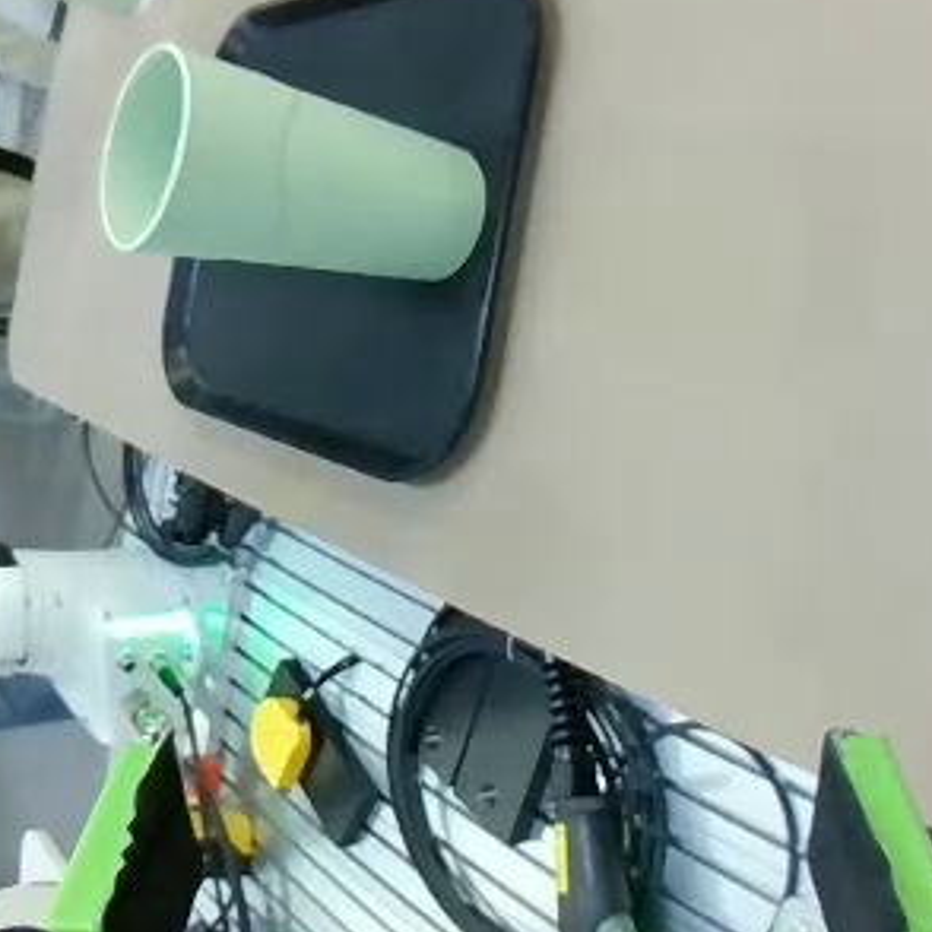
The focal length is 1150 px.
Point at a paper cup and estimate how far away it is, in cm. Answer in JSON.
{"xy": [226, 163], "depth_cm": 43.0}
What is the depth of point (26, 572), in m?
0.944
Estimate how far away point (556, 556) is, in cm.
47.9
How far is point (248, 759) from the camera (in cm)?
93.9
